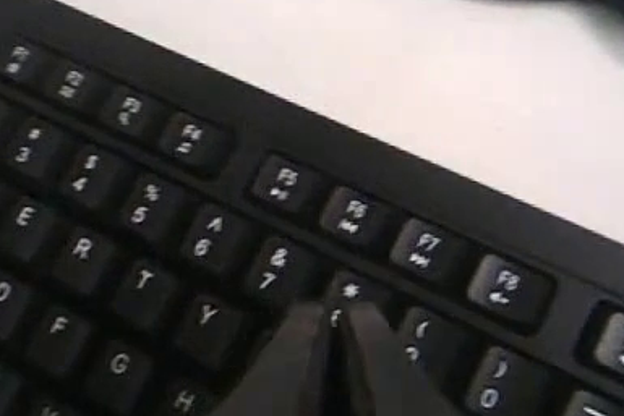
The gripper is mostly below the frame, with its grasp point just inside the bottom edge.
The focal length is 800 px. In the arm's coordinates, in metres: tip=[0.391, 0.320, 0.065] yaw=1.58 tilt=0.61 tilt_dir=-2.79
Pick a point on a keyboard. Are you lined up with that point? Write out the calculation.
Keyboard: at (67, 225)
Where the gripper would land if lowered straight down: (386, 387)
Error right in the picture ≈ -0.083 m
Error up in the picture ≈ 0.038 m
Picture right, in the arm's axes = (cos(yaw), sin(yaw)) = (cos(1.58), sin(1.58)) = (-0.009, 1.000)
Picture up, in the arm's axes = (-sin(yaw), cos(yaw)) = (-1.000, -0.009)
Move = error right * picture right + error up * picture up = -0.083 * (-0.009, 1.000) + 0.038 * (-1.000, -0.009) = (-0.037, -0.083) m
Goal = tip + move = (0.391, 0.320) + (-0.037, -0.083) = (0.354, 0.237) m
Length of the move = sqrt((-0.037)^2 + (-0.083)^2) = 0.091 m
Lined up (within 0.02 m)? 0.091 >= 0.02, so no
